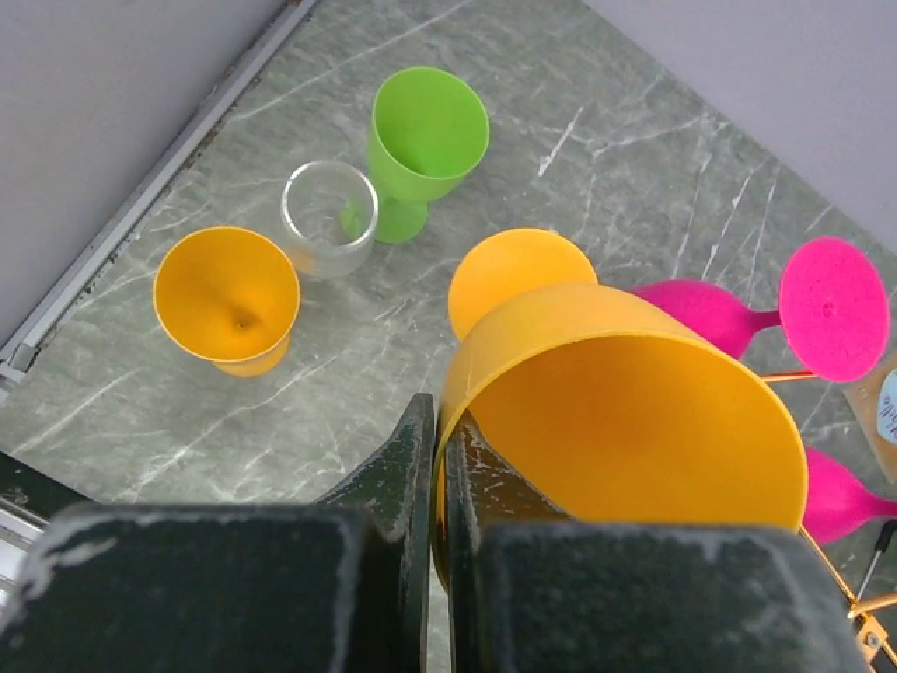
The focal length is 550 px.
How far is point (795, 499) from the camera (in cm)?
12.0
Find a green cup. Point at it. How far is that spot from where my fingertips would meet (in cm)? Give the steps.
Where the fingertips would meet: pixel (451, 409), depth ~ 14.9 cm
Green cup: pixel (428, 119), depth ~ 41.9 cm
Ahead = object depth - fingertip depth = 41.9 - 14.9 = 27.0 cm
Right of the fingertips ~ -1.6 cm
Down from the fingertips ~ -18.8 cm
Total distance = sqrt(ahead**2 + right**2 + down**2) = sqrt(27.0**2 + (-1.6)**2 + (-18.8)**2) = 32.9 cm
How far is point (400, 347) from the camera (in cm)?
52.0
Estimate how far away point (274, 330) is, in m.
0.408
